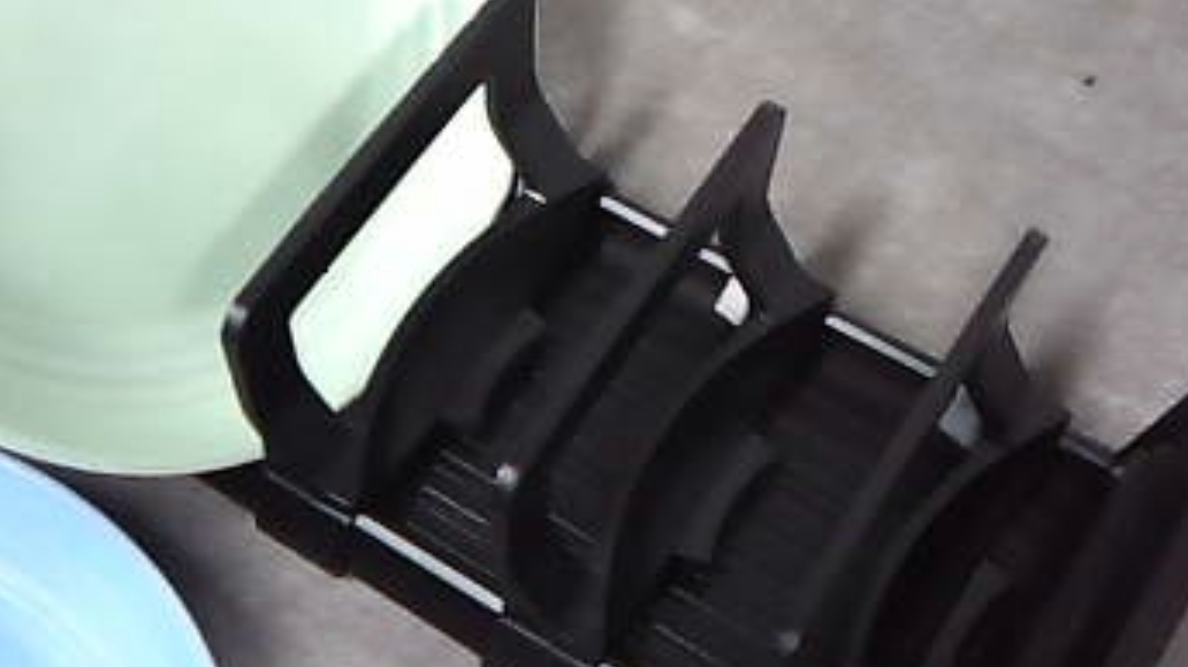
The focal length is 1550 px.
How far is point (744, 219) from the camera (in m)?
0.332
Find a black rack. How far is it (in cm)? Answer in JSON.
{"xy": [744, 544], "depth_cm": 34.6}
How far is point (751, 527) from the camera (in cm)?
34.8
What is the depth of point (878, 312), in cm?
38.0
